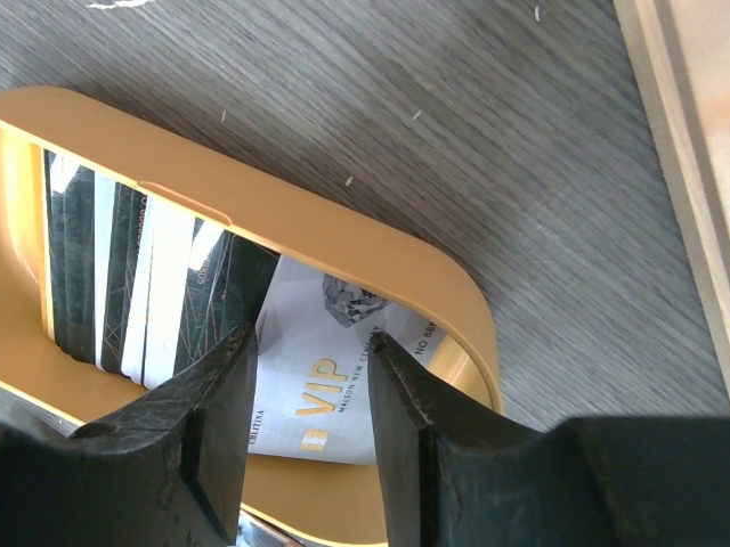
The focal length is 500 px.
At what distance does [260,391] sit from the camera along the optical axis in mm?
161

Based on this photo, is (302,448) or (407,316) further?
(302,448)

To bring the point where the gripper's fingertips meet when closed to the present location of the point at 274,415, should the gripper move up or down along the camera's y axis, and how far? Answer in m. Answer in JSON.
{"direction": "down", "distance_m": 0.029}

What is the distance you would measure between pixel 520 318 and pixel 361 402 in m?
0.058

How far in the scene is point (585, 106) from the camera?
126 millimetres

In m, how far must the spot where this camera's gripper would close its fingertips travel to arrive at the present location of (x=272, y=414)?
0.037

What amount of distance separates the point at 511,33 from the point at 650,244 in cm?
6.7

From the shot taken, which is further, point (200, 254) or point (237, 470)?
point (200, 254)

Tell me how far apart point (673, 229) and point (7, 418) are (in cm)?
30.8

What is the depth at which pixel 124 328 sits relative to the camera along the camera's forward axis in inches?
6.49

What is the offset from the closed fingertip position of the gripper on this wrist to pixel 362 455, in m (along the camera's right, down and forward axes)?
(0.015, 0.046, 0.029)

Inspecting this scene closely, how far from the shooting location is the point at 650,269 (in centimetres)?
14.2

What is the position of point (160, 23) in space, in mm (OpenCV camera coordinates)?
(-59, -72, 137)

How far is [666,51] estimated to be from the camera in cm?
9.0

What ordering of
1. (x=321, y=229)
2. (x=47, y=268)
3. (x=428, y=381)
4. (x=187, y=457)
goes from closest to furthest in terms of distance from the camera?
(x=187, y=457) < (x=428, y=381) < (x=321, y=229) < (x=47, y=268)

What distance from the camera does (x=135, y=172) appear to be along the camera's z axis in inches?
4.52

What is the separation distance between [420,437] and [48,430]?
0.827 feet

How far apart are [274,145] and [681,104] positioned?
0.329ft

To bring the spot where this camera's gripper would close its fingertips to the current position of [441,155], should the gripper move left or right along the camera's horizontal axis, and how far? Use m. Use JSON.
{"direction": "right", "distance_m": 0.037}

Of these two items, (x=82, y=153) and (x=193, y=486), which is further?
(x=82, y=153)

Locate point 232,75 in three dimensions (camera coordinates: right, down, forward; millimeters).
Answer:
(-39, -57, 140)

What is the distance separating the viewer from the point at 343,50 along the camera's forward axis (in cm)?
13.1

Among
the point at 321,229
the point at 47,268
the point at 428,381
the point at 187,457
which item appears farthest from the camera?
the point at 47,268

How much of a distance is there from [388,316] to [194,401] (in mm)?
68

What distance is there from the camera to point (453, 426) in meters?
0.077

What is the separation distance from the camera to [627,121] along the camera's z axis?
0.126 m

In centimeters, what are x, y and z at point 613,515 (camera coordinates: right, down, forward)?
(1.6, 1.5, 3.2)
